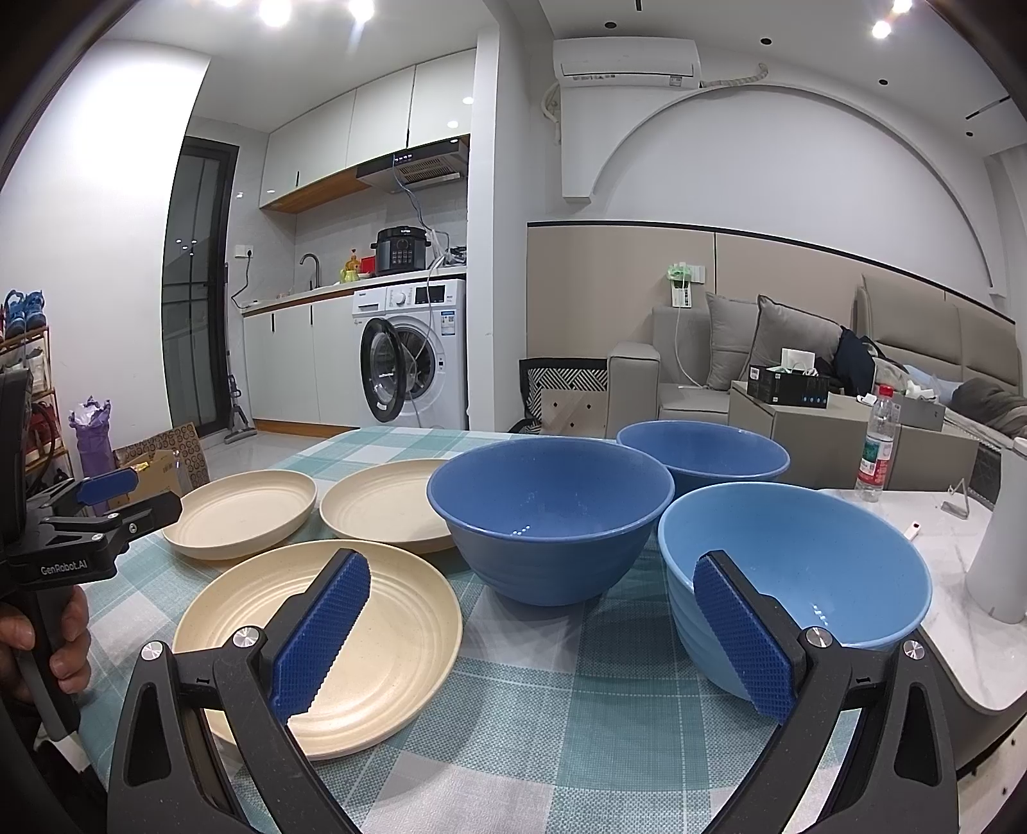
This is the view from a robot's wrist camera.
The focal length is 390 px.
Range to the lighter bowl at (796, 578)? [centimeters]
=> About 21.4 cm from the camera.
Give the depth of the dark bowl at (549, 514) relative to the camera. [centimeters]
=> Depth: 33.0 cm.
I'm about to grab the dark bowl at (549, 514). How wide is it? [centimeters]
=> roughly 11.8 cm
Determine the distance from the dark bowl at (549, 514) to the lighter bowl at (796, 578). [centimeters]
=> Roughly 20.6 cm in a straight line.
